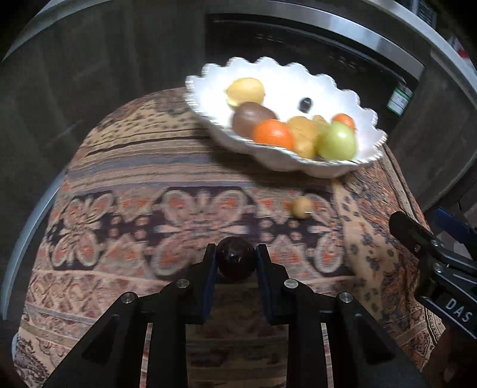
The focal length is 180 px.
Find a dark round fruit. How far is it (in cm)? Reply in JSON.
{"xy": [235, 256], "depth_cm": 10.8}
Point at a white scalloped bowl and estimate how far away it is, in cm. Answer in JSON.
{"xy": [287, 84], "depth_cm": 28.7}
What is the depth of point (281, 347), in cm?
11.3
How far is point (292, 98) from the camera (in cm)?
29.0
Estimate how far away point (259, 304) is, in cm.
13.4
